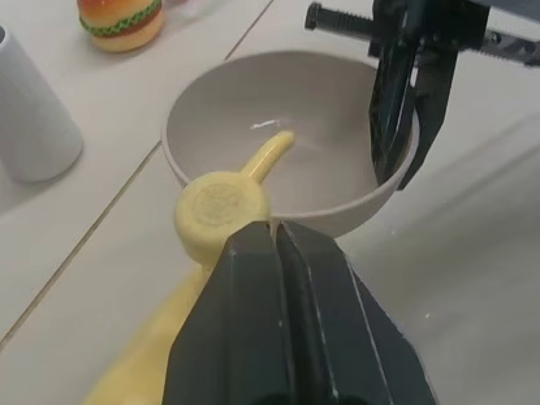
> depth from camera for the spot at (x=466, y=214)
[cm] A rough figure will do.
~41 centimetres
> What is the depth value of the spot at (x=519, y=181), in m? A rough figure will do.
~0.42 metres
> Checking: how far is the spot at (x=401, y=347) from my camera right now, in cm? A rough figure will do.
~6 centimetres
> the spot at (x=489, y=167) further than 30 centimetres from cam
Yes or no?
yes
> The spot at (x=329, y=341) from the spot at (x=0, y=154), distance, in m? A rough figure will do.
~0.43 metres
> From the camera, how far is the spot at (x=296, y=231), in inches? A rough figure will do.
~3 inches
